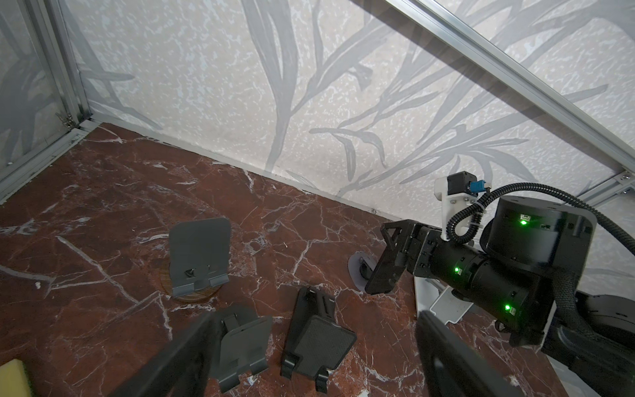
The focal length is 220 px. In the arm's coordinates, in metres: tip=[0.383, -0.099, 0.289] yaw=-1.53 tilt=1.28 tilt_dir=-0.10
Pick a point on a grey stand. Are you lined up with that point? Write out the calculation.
Grey stand: pixel (240, 343)
Where the gripper would land if lowered straight down: below the image
Offset right in the image ≈ 0.001 m
Offset up in the image ≈ 0.039 m
Image right, in the arm's axes = (cos(yaw), sin(yaw)) = (cos(-1.53), sin(-1.53)) = (0.041, -0.999)
Image up, in the arm's axes = (-sin(yaw), cos(yaw)) = (0.999, 0.041)
Move = offset right × image right + offset up × image up = 0.001 × (0.041, -0.999) + 0.039 × (0.999, 0.041) = (0.039, 0.001) m
Target = tip + move = (0.383, -0.099) + (0.039, 0.001) = (0.422, -0.098) m
Length of the move = √(0.039² + 0.001²) = 0.039 m
Lined up (within 0.02 m)? 0.039 ≥ 0.02, so no
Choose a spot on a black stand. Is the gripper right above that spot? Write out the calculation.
Black stand: pixel (316, 343)
Where the gripper would land if lowered straight down: below the image
Offset right in the image ≈ 0.097 m
Offset up in the image ≈ 0.049 m
Image right, in the arm's axes = (cos(yaw), sin(yaw)) = (cos(-1.53), sin(-1.53)) = (0.041, -0.999)
Image up, in the arm's axes = (-sin(yaw), cos(yaw)) = (0.999, 0.041)
Move = offset right × image right + offset up × image up = 0.097 × (0.041, -0.999) + 0.049 × (0.999, 0.041) = (0.053, -0.095) m
Target = tip + move = (0.383, -0.099) + (0.053, -0.095) = (0.436, -0.194) m
Length of the move = √(0.053² + (-0.095)²) = 0.109 m
Lined up (within 0.02 m)? 0.109 ≥ 0.02, so no
